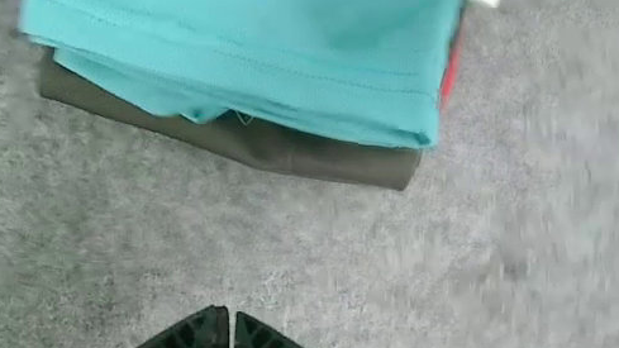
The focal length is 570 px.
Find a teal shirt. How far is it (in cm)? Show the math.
Position in the image: (246, 3)
Edge pixels: (32, 37), (450, 37)
Size in the image = 450 - 32 = 418 px
Real size ≈ 14.1 cm
Distance = focal length * real size / size in the image = 570 * 14.1 / 418 = 19.2 cm
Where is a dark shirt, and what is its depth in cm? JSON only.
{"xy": [233, 142], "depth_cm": 22.7}
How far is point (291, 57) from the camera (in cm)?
19.4
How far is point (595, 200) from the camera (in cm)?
29.8
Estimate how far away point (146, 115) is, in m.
0.220
